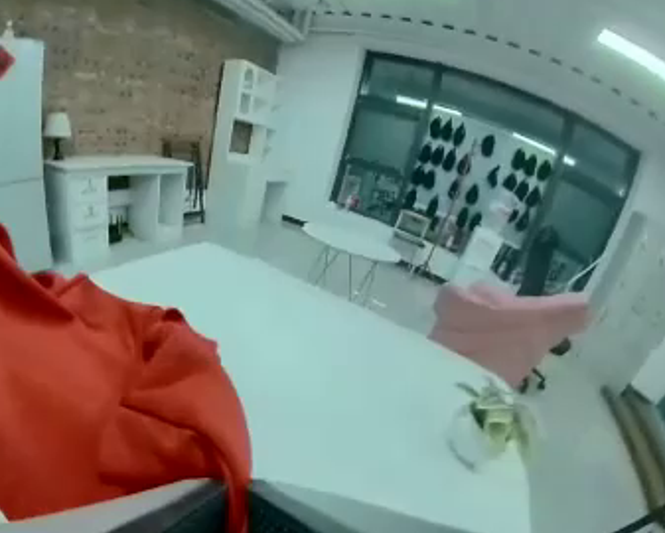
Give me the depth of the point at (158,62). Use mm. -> Somewhere near 2332 millimeters.
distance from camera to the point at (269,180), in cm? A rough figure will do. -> Around 374 centimeters.
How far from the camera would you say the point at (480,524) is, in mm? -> It's roughly 202 millimeters from the lens.
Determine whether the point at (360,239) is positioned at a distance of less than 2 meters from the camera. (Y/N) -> Y.
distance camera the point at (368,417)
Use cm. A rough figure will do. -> Estimated at 28 centimeters.
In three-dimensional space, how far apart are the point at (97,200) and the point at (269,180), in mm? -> roughly 2231 millimeters
